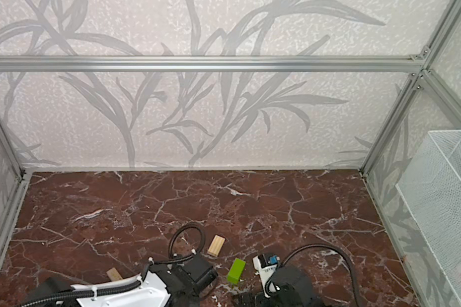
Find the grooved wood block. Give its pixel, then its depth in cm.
(218, 241), 104.2 cm
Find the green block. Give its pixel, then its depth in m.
(236, 270), 0.977 m
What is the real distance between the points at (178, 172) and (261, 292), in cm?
57.7
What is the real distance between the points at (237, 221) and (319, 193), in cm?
30.5
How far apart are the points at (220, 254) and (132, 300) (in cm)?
51.1
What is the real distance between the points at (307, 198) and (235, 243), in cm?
30.0
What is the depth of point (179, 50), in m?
0.968
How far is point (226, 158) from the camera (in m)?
1.258
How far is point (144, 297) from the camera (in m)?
0.581
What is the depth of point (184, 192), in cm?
118.7
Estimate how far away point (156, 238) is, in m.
1.068
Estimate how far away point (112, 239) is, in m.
1.067
